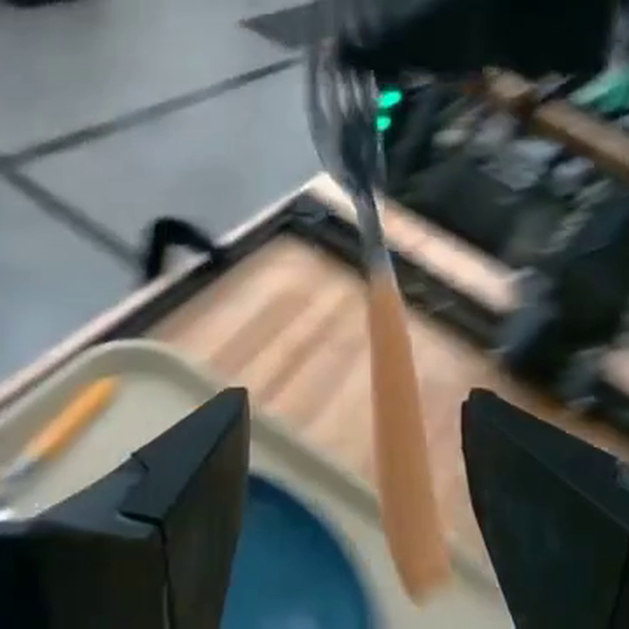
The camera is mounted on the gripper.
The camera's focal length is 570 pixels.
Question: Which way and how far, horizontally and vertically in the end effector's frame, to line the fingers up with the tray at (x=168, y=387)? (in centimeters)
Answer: 14.8 centimeters left; 18.0 centimeters down

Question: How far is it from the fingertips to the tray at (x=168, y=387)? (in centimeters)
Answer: 43.6 centimeters

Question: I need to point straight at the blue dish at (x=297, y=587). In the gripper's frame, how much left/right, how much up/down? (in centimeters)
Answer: 2.6 centimeters left; 28.4 centimeters down

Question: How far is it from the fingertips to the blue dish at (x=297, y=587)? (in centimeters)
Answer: 37.1 centimeters

